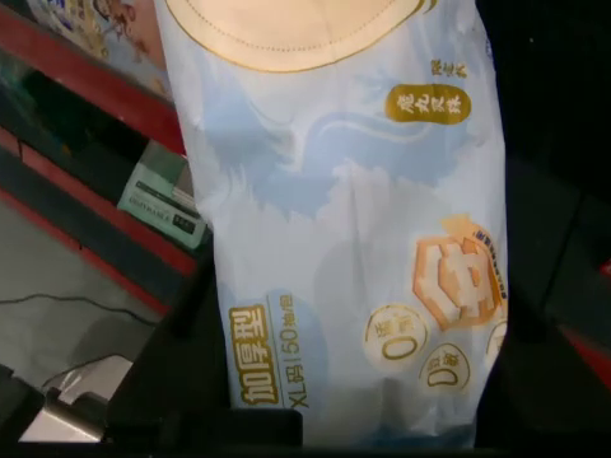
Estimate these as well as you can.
Prompt: distance camera pixel (64, 344)
Response: About 4.0 feet from the camera.

Prompt: How far is pixel (134, 302) from pixel (533, 97)?
Response: I'd say 3.8 feet.

Prompt: Pixel (134, 302) vs pixel (533, 97): how much deeper into the scene is the first?
Response: That's about 2.7 feet.

Prompt: How far does pixel (126, 319) lie from the point of view of this shot?
Response: Depth: 4.1 feet.

